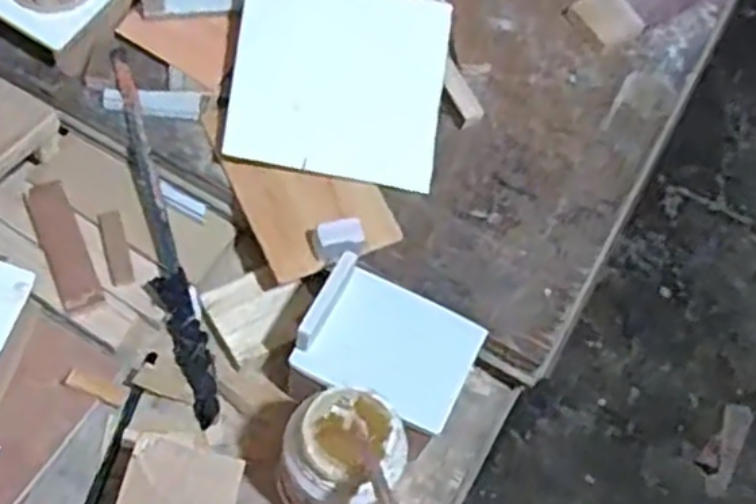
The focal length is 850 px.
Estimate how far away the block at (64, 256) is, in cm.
66.6
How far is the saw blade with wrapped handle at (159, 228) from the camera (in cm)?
65.8
